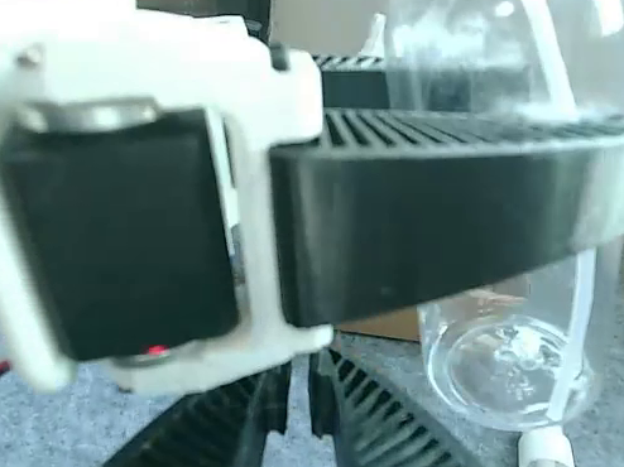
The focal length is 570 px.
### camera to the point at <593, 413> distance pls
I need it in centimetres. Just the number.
28.2

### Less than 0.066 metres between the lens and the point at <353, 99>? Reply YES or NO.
NO

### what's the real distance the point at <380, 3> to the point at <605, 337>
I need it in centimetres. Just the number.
43.4

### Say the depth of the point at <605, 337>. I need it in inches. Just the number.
13.1

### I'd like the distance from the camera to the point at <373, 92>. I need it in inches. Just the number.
4.6

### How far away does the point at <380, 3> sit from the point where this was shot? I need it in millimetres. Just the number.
618

